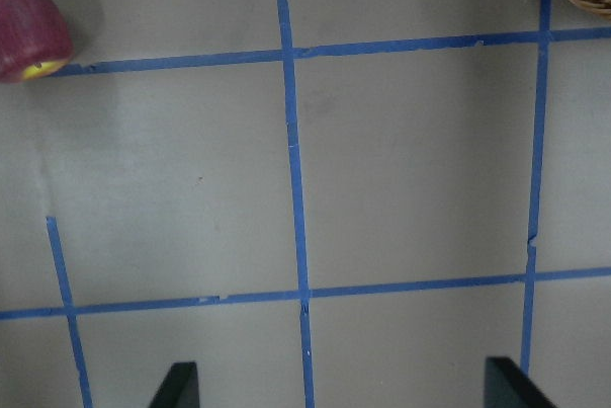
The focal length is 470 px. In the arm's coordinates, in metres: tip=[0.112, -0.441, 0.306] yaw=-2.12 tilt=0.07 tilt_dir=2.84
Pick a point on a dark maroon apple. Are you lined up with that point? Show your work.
Dark maroon apple: at (23, 37)
Where the gripper would land: (310, 202)
Error right in the picture ~ -0.220 m
Error up in the picture ~ 0.150 m
Picture right, in the arm's axes = (cos(yaw), sin(yaw)) = (cos(-2.12), sin(-2.12)) = (-0.522, -0.853)
Picture up, in the arm's axes = (-sin(yaw), cos(yaw)) = (0.853, -0.522)
Move = error right * picture right + error up * picture up = -0.220 * (-0.522, -0.853) + 0.150 * (0.853, -0.522) = (0.243, 0.109) m
Goal = tip + move = (0.112, -0.441) + (0.243, 0.109) = (0.355, -0.332) m
Distance to move = sqrt(0.243**2 + 0.109**2) = 0.266 m
Lined up (within 0.02 m)? 0.266 >= 0.02, so no
